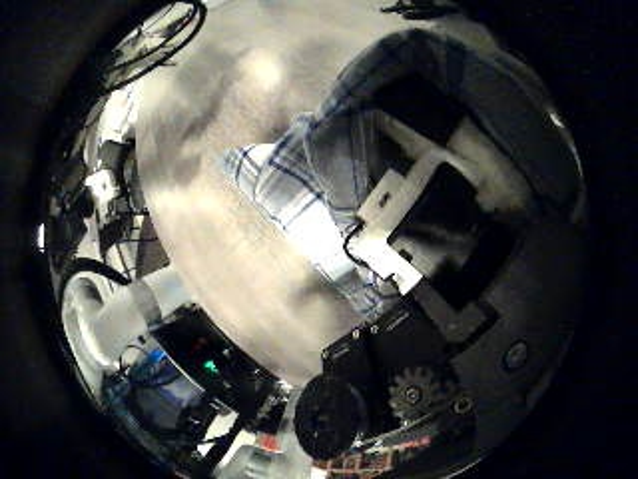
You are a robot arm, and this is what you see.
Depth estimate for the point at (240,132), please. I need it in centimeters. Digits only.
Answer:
11.4
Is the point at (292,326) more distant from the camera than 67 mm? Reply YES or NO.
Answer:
YES
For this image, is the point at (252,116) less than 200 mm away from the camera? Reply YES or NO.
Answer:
YES
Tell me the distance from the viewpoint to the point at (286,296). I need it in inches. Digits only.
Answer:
5.8
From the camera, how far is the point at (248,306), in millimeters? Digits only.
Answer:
162
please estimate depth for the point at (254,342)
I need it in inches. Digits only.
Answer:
7.1
